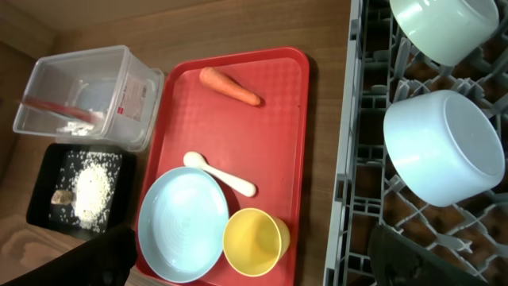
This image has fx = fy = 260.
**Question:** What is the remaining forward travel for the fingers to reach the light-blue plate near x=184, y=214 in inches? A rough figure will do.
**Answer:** 11 in

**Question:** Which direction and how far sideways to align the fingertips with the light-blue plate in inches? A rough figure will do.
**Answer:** left by 5 in

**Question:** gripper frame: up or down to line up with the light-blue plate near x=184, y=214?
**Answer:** down

